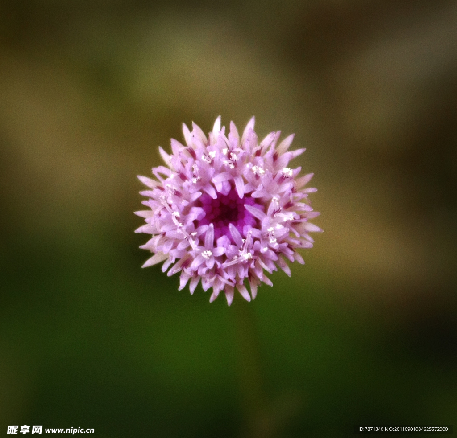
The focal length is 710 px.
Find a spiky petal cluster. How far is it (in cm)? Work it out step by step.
Location: (226, 209)
Edges: (143, 267), (303, 150)
Apparent size = √((303 − 143)² + (267 − 150)²) = 198 px
True size ≈ 1.6 cm
Depth = focal length × true size / apparent size = 710 × 1.6 / 198 = 5.7 cm
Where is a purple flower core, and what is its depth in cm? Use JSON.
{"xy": [227, 212], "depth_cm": 5.8}
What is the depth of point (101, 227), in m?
0.075
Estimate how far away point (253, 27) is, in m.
0.070
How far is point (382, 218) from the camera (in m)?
0.073
